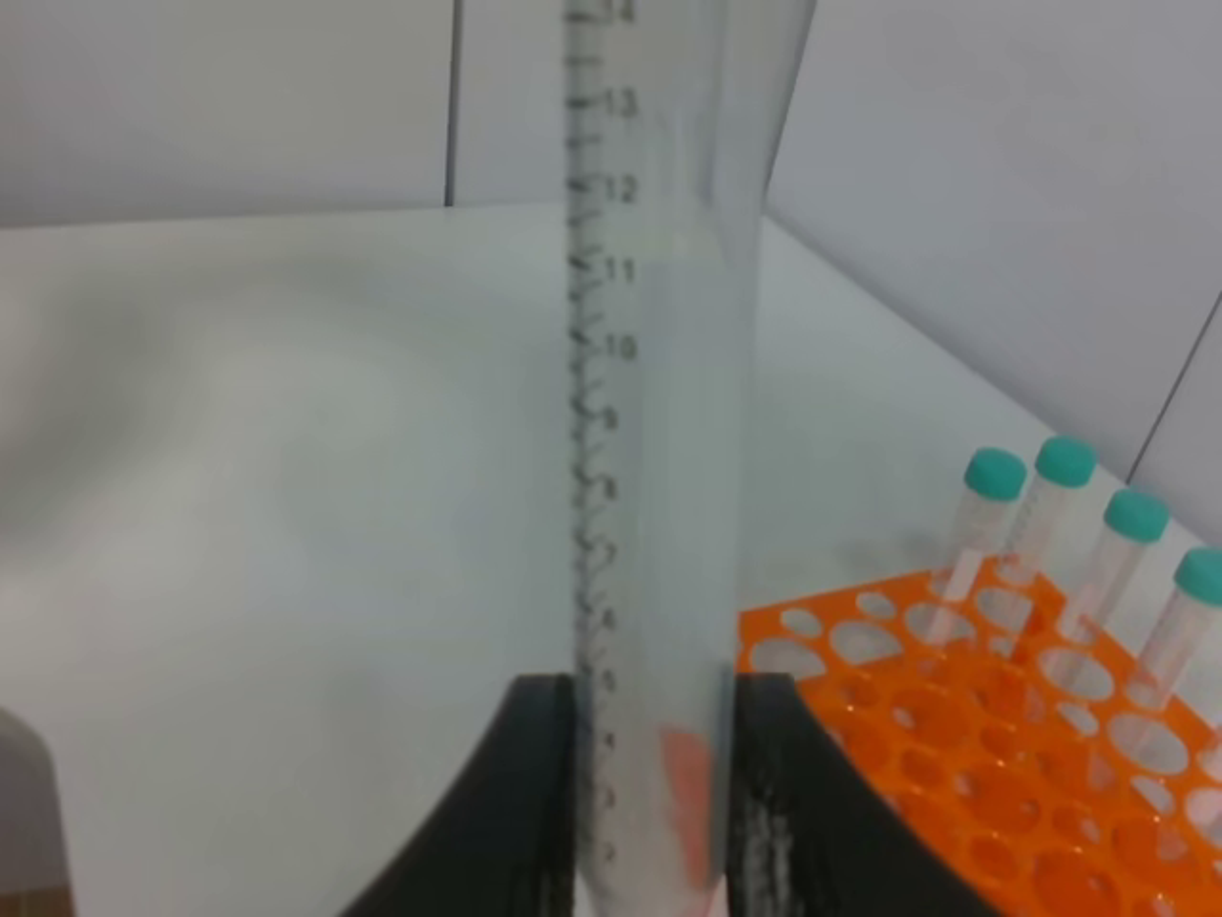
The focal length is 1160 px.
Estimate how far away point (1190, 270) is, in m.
0.667
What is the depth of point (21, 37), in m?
0.687
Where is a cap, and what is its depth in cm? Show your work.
Pixel: (995, 476)
Endpoints: (985, 497), (1008, 451)
Apparent size = sqrt((1008 - 985)^2 + (497 - 451)^2) = 51 px
Actual size: about 2.1 cm
Distance = focal length * actual size / apparent size = 1160 * 2.1 / 51 = 47.8 cm
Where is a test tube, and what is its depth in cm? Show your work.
Pixel: (1135, 520)
Endpoints: (1074, 642), (1147, 495)
Apparent size = sqrt((1147 - 1074)^2 + (642 - 495)^2) = 164 px
Actual size: about 6.4 cm
Distance = focal length * actual size / apparent size = 1160 * 6.4 / 164 = 45.3 cm
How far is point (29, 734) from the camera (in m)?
0.413
